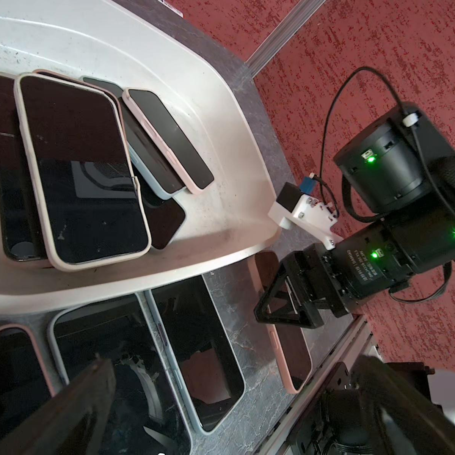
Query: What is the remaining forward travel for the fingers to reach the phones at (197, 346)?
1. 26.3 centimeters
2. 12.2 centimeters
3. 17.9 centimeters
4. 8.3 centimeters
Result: 2.
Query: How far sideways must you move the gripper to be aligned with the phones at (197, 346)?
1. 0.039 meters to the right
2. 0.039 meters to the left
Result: 2.
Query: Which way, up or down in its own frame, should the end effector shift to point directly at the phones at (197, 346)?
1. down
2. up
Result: 1.
